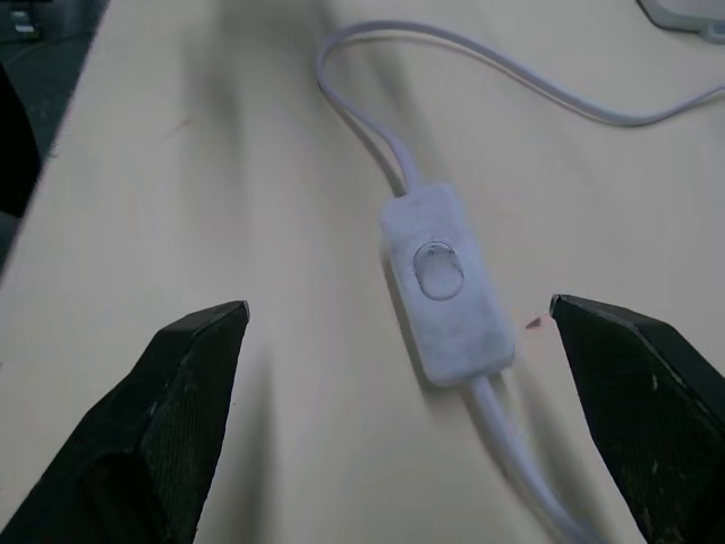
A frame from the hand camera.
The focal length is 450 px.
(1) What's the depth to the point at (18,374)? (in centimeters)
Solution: Estimated at 12.6cm.
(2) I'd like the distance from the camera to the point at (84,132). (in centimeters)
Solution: 17.9cm from the camera.
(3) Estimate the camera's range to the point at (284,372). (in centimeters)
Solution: 13.5cm or so.
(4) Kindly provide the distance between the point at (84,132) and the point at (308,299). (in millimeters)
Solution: Best guess: 119mm.
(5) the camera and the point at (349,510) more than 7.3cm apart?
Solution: yes
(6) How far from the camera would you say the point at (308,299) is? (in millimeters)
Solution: 148mm or so.
